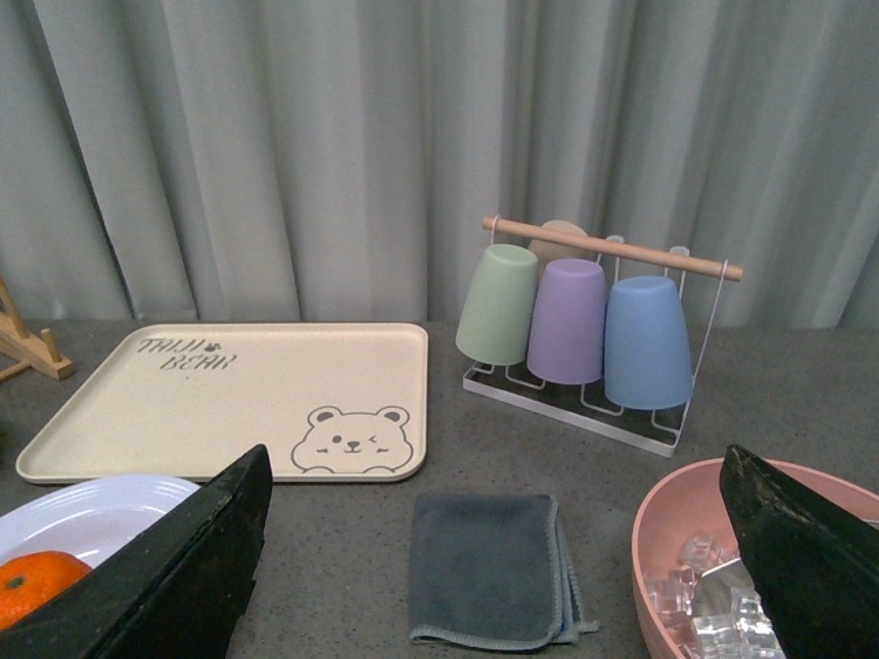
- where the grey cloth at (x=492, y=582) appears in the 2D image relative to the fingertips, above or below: below
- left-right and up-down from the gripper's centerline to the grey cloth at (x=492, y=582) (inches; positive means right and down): 1.1, 11.1
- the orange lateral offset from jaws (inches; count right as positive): -10.2
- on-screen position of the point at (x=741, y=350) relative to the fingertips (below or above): above
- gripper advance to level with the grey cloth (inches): 7.0
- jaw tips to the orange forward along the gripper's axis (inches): 5.5
